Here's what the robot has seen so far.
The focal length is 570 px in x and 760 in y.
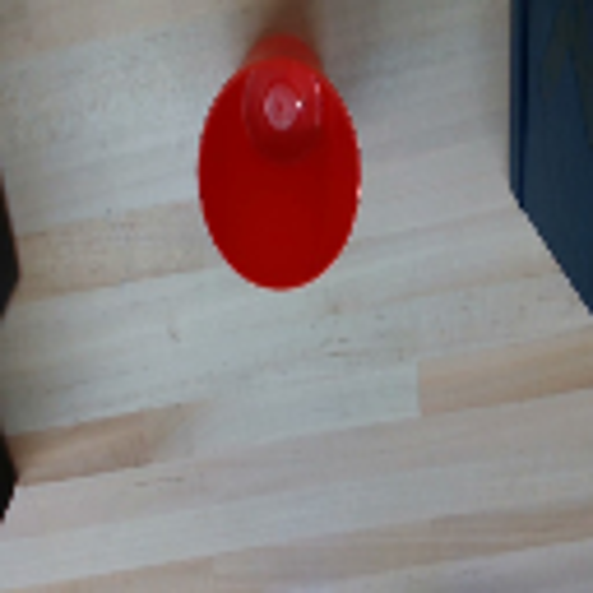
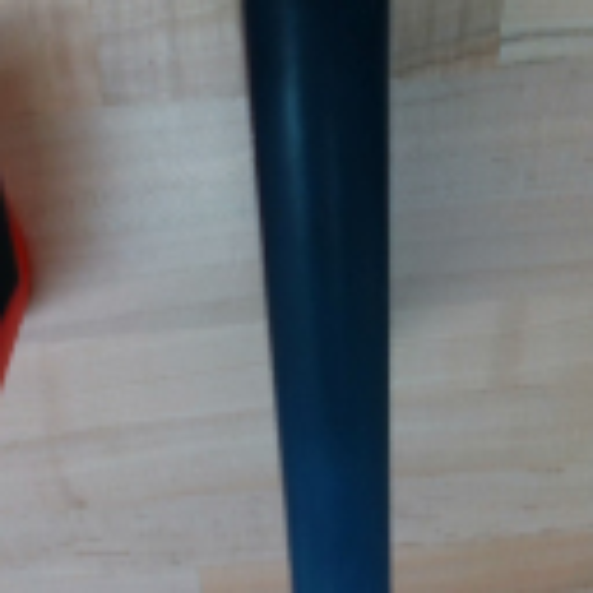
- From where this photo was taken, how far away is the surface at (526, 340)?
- 10.1 inches
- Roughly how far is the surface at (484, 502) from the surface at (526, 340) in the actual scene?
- 2.9 inches
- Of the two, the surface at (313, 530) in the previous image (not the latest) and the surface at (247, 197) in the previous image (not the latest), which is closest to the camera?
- The surface at (247, 197) in the previous image (not the latest)
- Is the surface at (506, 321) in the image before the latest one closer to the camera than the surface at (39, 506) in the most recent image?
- No
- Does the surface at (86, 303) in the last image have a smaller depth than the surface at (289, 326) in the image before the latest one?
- Yes
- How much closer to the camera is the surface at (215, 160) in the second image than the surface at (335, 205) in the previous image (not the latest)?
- 2.6 inches
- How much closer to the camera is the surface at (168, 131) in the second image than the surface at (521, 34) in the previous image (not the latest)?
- 3.5 inches
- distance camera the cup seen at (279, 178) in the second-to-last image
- 12.8 inches
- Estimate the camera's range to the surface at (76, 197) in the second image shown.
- 8.8 inches
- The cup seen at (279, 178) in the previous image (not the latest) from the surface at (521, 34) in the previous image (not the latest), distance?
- 5.5 inches
